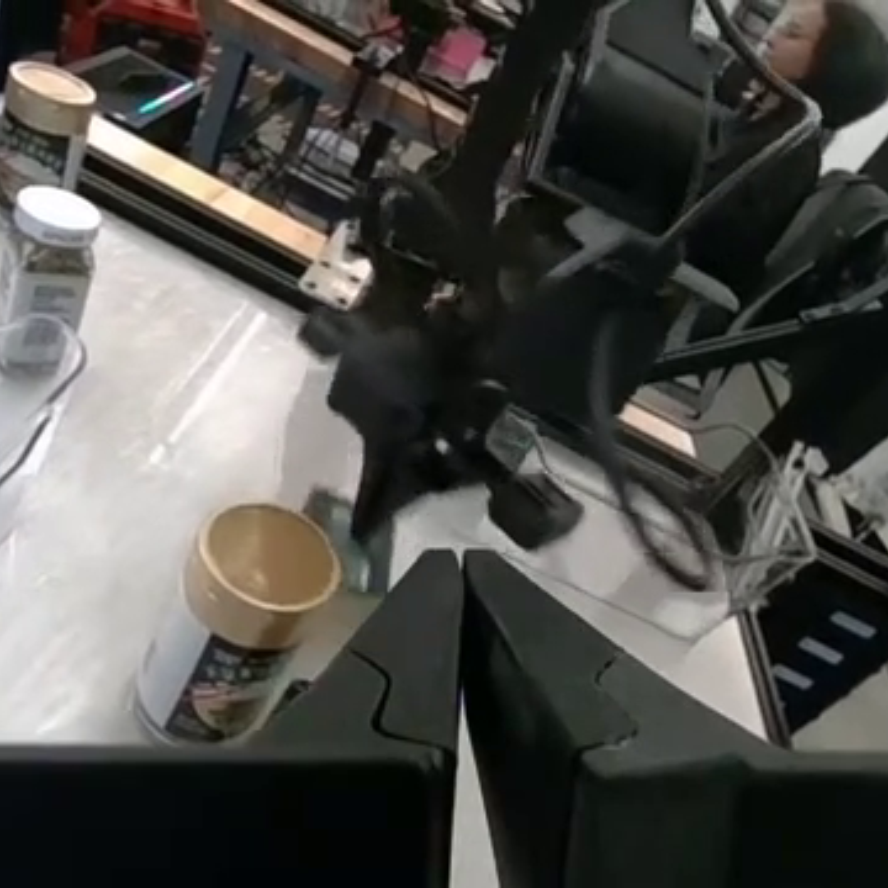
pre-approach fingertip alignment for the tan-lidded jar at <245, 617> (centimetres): 7 left, 11 down
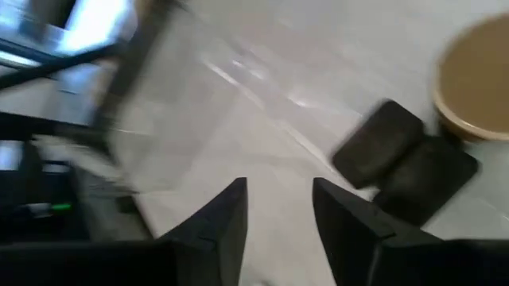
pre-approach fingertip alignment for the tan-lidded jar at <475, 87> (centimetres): 9 right, 4 up
